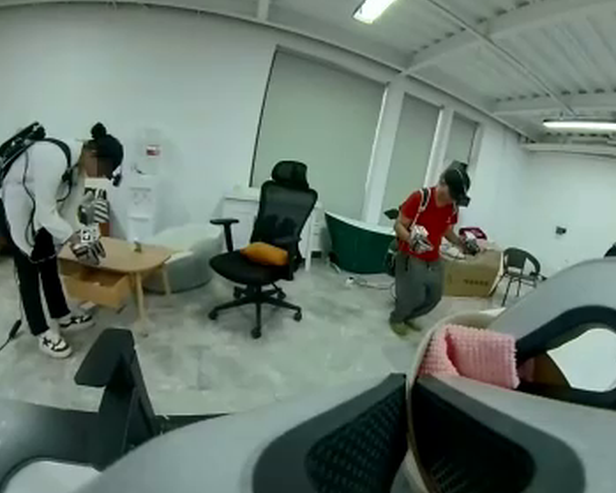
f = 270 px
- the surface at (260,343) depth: 6.0 ft
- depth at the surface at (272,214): 7.2 ft
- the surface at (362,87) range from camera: 10.6 ft
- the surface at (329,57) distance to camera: 9.7 ft
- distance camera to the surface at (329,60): 9.8 ft
